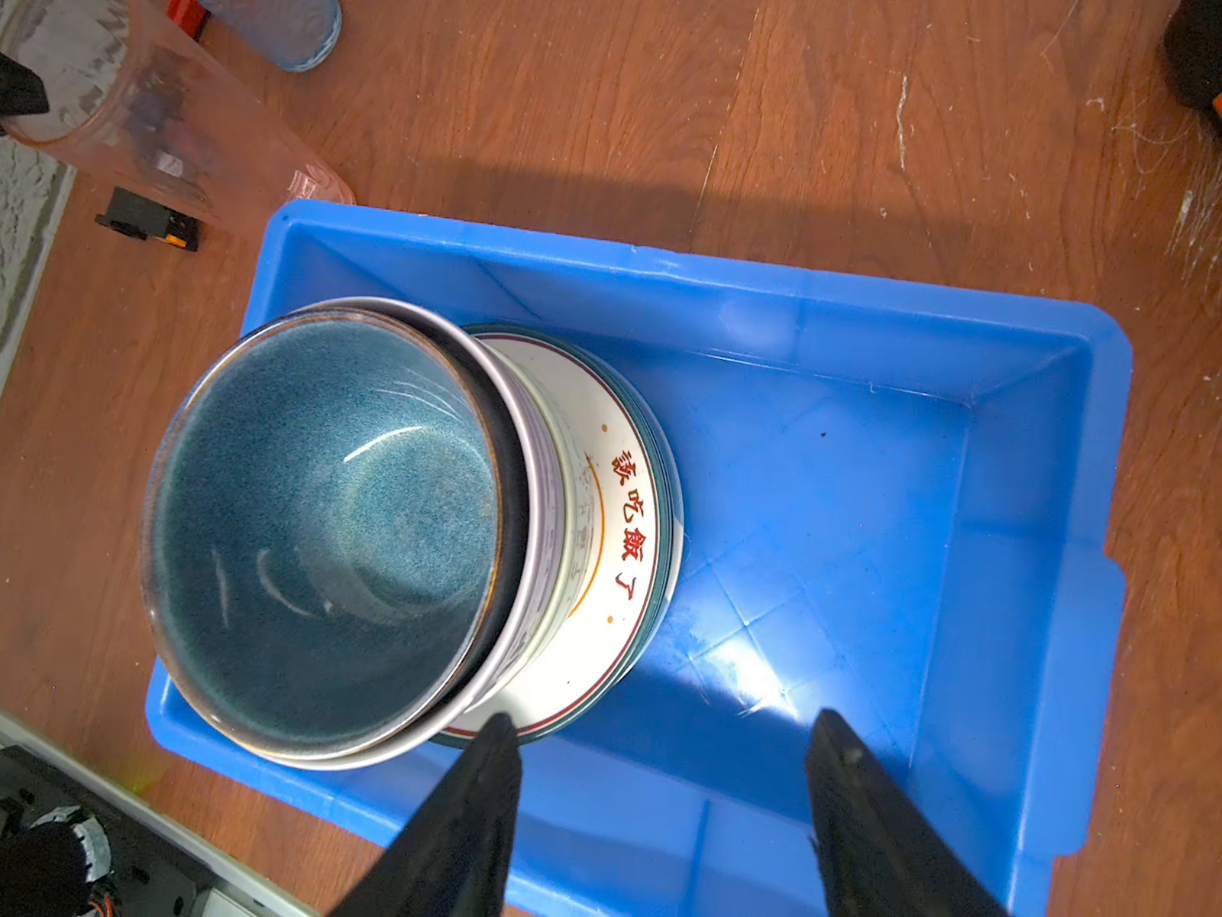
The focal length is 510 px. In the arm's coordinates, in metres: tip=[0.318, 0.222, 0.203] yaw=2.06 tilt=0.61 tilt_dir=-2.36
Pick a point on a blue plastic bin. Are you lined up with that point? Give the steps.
Blue plastic bin: pixel (893, 425)
Where the gripper would land, going straight down: (726, 589)
Offset right in the picture: about 0.088 m
Offset up in the picture: about 0.081 m
Picture right, in the arm's axes = (cos(yaw), sin(yaw)) = (cos(2.06), sin(2.06)) = (-0.470, 0.883)
Picture up, in the arm's axes = (-sin(yaw), cos(yaw)) = (-0.883, -0.470)
Move = offset right * picture right + offset up * picture up = 0.088 * (-0.470, 0.883) + 0.081 * (-0.883, -0.470) = (-0.113, 0.040) m
New position = tip + move = (0.318, 0.222) + (-0.113, 0.040) = (0.205, 0.262) m
Length of the move = sqrt((-0.113)^2 + 0.040^2) = 0.120 m
Lined up (within 0.02 m)? 0.120 >= 0.02, so no
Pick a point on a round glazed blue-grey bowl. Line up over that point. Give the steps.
Round glazed blue-grey bowl: pixel (337, 510)
Where the gripper would land, going straight down: (726, 589)
Offset right in the picture: about -0.169 m
Offset up in the picture: about 0.040 m
Picture right, in the arm's axes = (cos(yaw), sin(yaw)) = (cos(2.06), sin(2.06)) = (-0.470, 0.883)
Picture up, in the arm's axes = (-sin(yaw), cos(yaw)) = (-0.883, -0.470)
Move = offset right * picture right + offset up * picture up = -0.169 * (-0.470, 0.883) + 0.040 * (-0.883, -0.470) = (0.044, -0.168) m
New position = tip + move = (0.318, 0.222) + (0.044, -0.168) = (0.362, 0.054) m
Length of the move = sqrt(0.044^2 + (-0.168)^2) = 0.174 m
Lined up before moving (within 0.02 m)? 0.174 >= 0.02, so no
